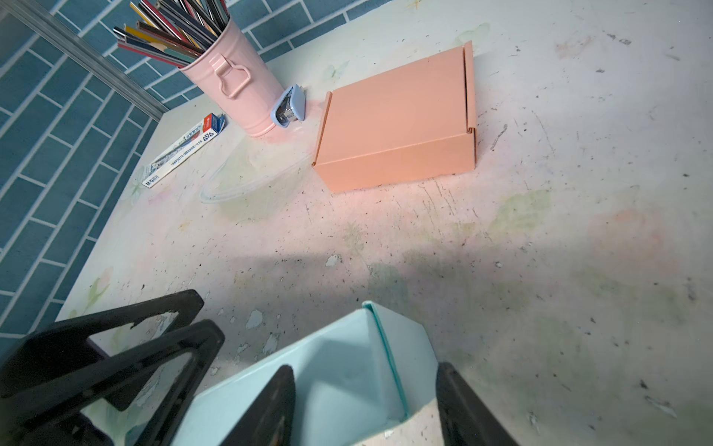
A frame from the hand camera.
Q1. If I'm the end effector, what's the offset to the pink bucket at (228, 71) from my fingertips? A rough figure will do. Don't use digits.
A1. Left: seventeen centimetres, up: twelve centimetres, forward: thirty-two centimetres

Q2. Sideways adjustment for the orange box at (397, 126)? A rough figure will do. Don't use digits.
A2. Right: three centimetres

Q3. Figure out if the end effector must move up or down in its own image frame to point at the orange box.
A3. Up

